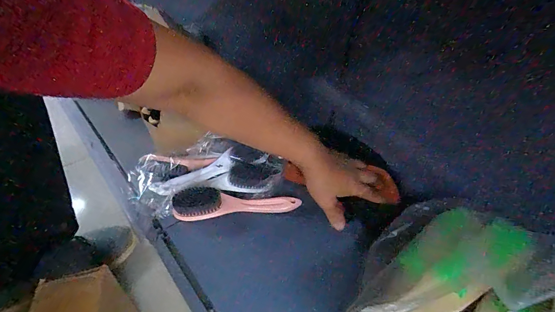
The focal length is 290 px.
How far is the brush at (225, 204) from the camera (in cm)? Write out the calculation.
Opposite edges: (172, 212), (302, 201)
Real size parallel to the image plane ≈ 20.5 cm
Size in pixels = √((302 − 172)² + (212 − 201)²) = 130 px
Distance from the camera = focal length × real size / size in pixels = 290 × 20.5 / 130 = 45.7 cm
